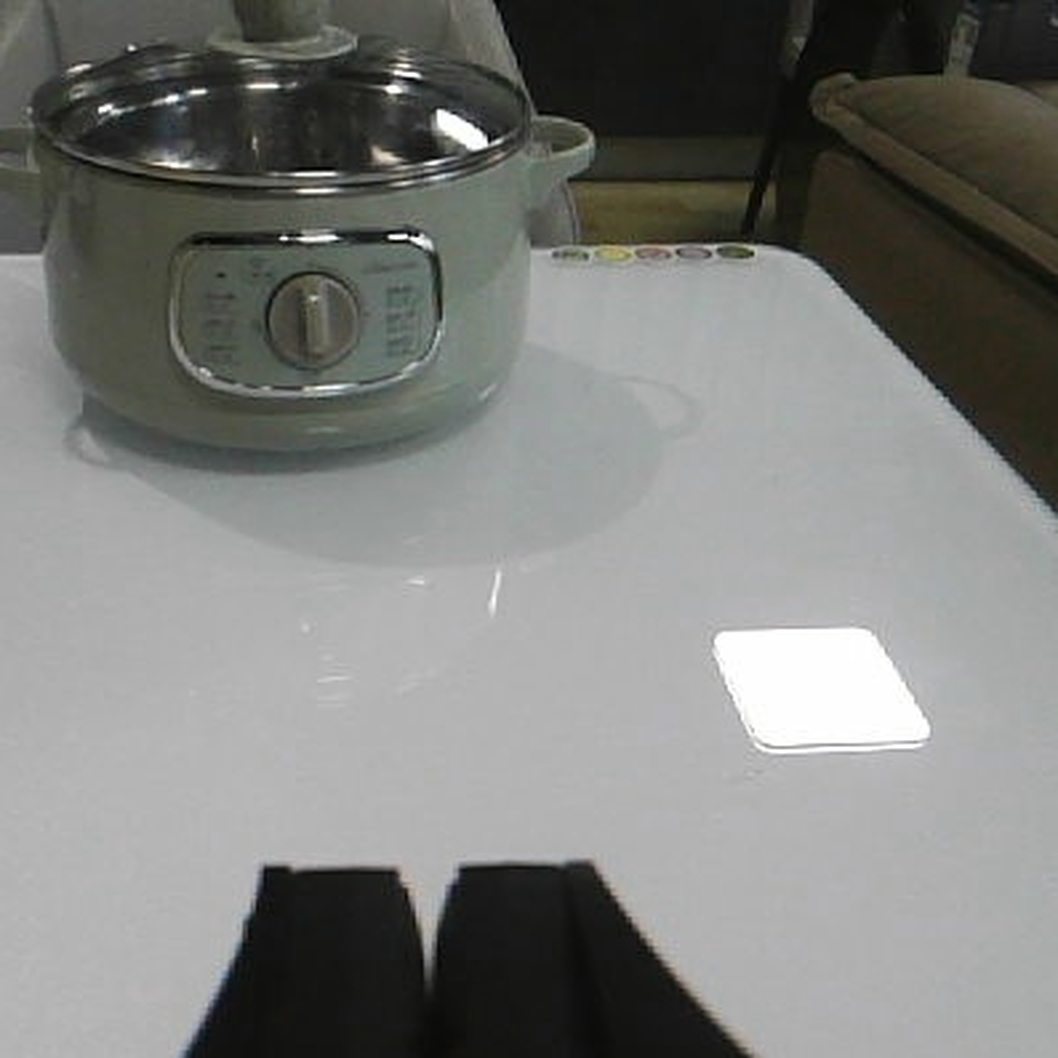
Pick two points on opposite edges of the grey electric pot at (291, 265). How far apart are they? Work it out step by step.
Physical size: about 18.0 cm
Edges: (274, 59), (284, 448)
Size in the image = sqrt((284 - 274)^2 + (448 - 59)^2) = 389 px
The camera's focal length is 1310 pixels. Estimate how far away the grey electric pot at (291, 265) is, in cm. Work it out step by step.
Distance from the camera = focal length * physical size / size in the image = 1310 * 18.0 / 389 = 60.6 cm
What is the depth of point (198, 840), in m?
0.426
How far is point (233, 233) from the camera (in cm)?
55.2
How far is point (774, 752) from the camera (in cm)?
47.2
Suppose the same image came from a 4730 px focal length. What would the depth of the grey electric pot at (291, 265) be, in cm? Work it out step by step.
Distance from the camera = focal length * physical size / size in the image = 4730 * 18.0 / 389 = 218.9 cm
